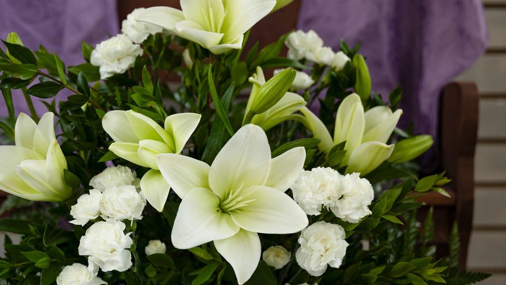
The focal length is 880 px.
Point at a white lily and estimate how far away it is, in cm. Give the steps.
Location: (235, 198)
Edge pixels: (171, 236), (305, 158)
Span in pixels = sqrt((305 - 171)^2 + (236 - 158)^2) = 155 px
Physical span: about 14.8 cm
Distance from the camera = focal length * physical span / span in pixels = 880 * 14.8 / 155 = 84.0 cm
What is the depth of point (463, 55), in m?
1.47
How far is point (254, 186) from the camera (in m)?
0.85
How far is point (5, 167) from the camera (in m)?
0.93
